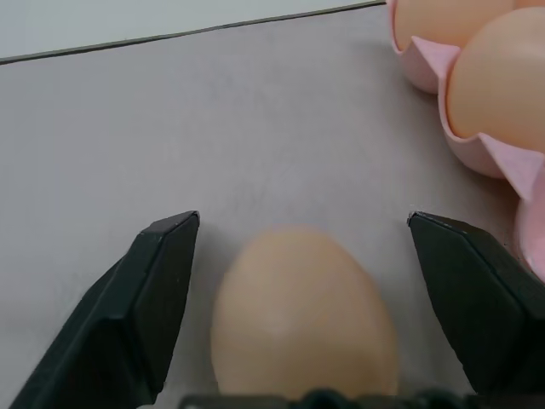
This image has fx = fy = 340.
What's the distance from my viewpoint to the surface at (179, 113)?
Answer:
about 135 mm
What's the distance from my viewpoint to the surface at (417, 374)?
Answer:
about 83 mm
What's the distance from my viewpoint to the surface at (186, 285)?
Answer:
about 90 mm
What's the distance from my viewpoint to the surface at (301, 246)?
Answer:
about 85 mm
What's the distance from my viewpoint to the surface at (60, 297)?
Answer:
about 94 mm
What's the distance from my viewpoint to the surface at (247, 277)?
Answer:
about 80 mm
